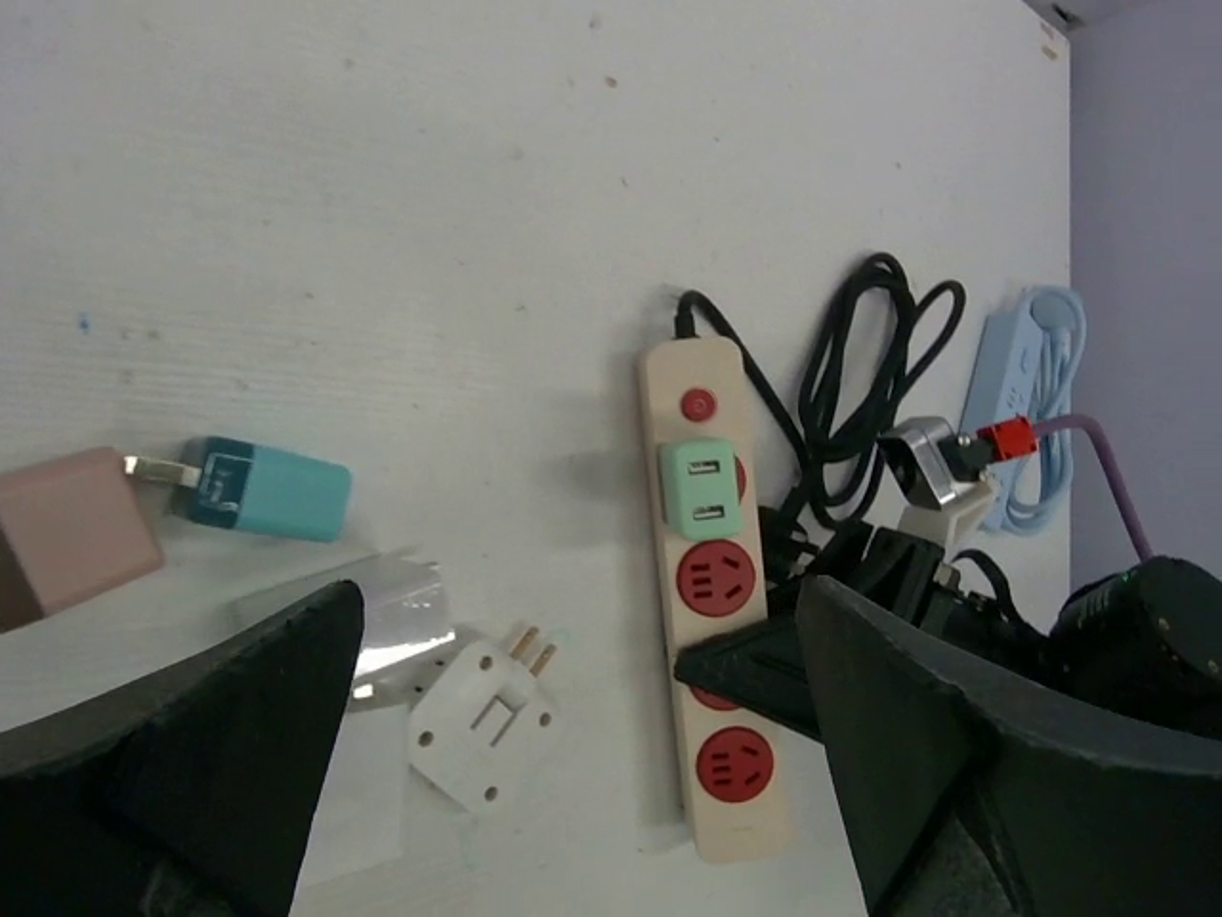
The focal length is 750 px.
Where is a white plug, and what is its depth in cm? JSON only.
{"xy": [482, 711], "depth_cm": 30.2}
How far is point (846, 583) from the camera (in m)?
0.335
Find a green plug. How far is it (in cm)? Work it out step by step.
Location: (697, 488)
Endpoints: (694, 440), (706, 540)
Span in pixels = √((706 − 694)² + (540 − 440)²) = 101 px
True span ≈ 4.1 cm
Distance from the camera = focal length × true span / span in pixels = 750 × 4.1 / 101 = 30.4 cm
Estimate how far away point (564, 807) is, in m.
0.339
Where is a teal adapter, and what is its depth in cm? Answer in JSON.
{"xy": [270, 490], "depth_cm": 22.7}
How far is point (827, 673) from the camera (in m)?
0.128
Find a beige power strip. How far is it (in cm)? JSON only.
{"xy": [713, 574], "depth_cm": 34.2}
